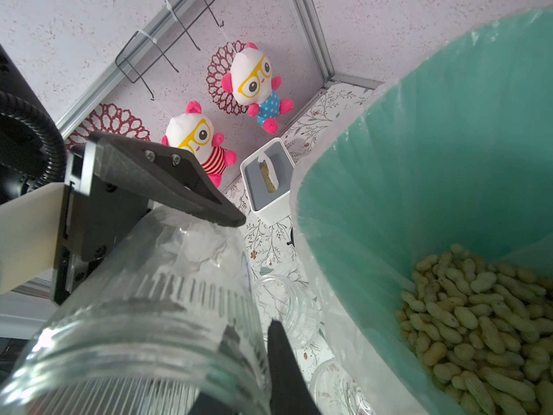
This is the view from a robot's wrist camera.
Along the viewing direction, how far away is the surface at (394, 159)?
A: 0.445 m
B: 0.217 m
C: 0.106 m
B: 0.217 m
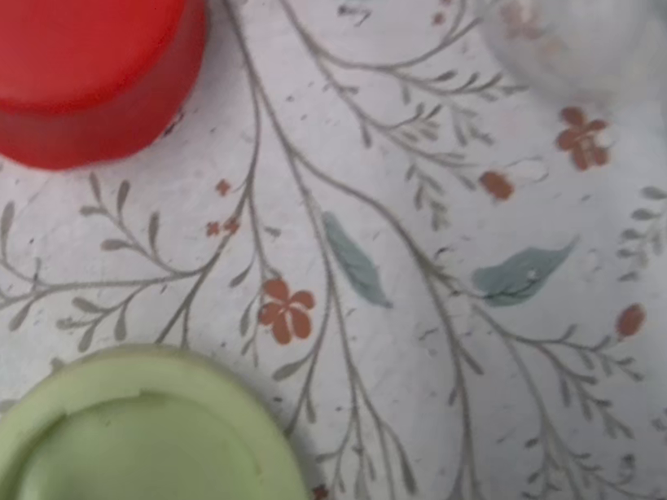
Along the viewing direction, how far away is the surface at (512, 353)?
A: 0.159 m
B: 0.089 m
A: 0.159 m
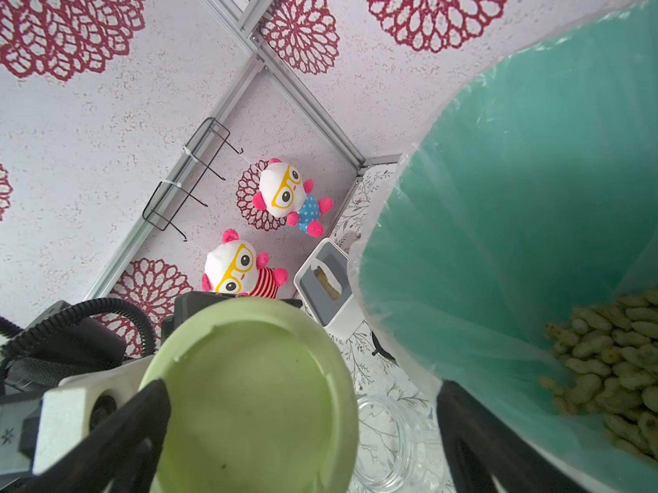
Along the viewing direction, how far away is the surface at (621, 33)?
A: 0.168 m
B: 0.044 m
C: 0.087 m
A: 0.168 m
